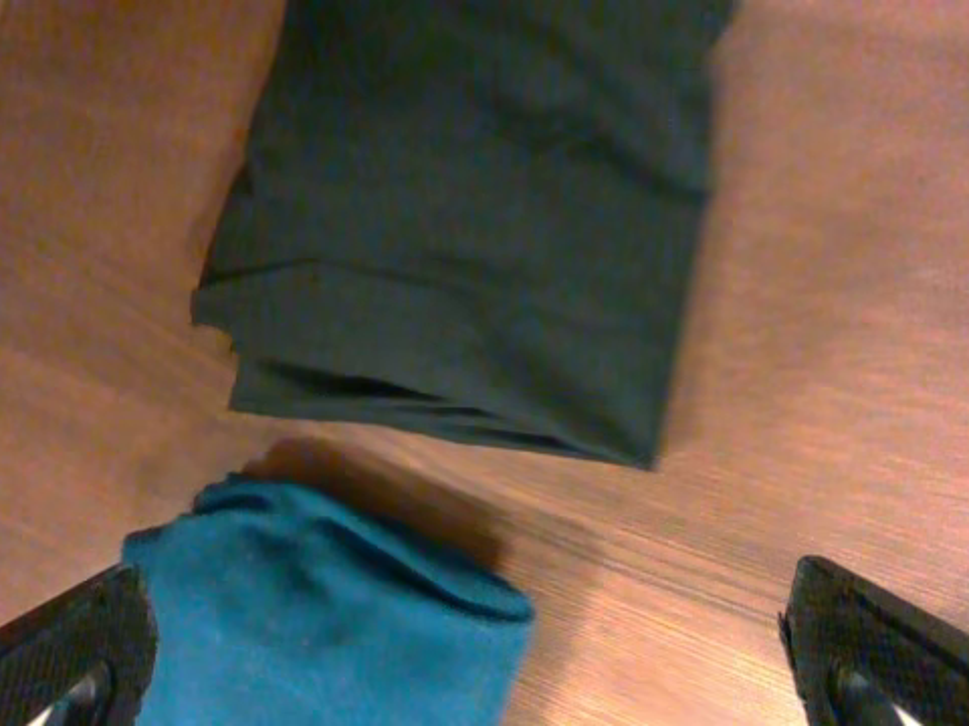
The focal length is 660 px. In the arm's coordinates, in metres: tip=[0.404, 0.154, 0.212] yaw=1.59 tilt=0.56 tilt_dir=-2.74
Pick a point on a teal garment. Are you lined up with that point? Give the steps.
Teal garment: pixel (334, 624)
Where the gripper would land: (579, 465)
Offset right in the image ≈ -0.102 m
Offset up in the image ≈ -0.067 m
Image right, in the arm's axes = (cos(yaw), sin(yaw)) = (cos(1.59), sin(1.59)) = (-0.019, 1.000)
Image up, in the arm's axes = (-sin(yaw), cos(yaw)) = (-1.000, -0.019)
Move = offset right * image right + offset up * image up = -0.102 * (-0.019, 1.000) + (-0.067) * (-1.000, -0.019) = (0.069, -0.101) m
Goal = tip + move = (0.404, 0.154) + (0.069, -0.101) = (0.473, 0.053) m
Distance to move = sqrt(0.069^2 + (-0.101)^2) = 0.122 m
Lined up (within 0.02 m)? 0.122 >= 0.02, so no
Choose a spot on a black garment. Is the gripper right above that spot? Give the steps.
Black garment: pixel (441, 291)
Where the gripper would land: (579, 465)
Offset right in the image ≈ -0.054 m
Offset up in the image ≈ 0.075 m
Image right, in the arm's axes = (cos(yaw), sin(yaw)) = (cos(1.59), sin(1.59)) = (-0.019, 1.000)
Image up, in the arm's axes = (-sin(yaw), cos(yaw)) = (-1.000, -0.019)
Move = offset right * image right + offset up * image up = -0.054 * (-0.019, 1.000) + 0.075 * (-1.000, -0.019) = (-0.074, -0.055) m
Goal = tip + move = (0.404, 0.154) + (-0.074, -0.055) = (0.330, 0.099) m
Distance to move = sqrt((-0.074)^2 + (-0.055)^2) = 0.092 m
Lined up (within 0.02 m)? 0.092 >= 0.02, so no
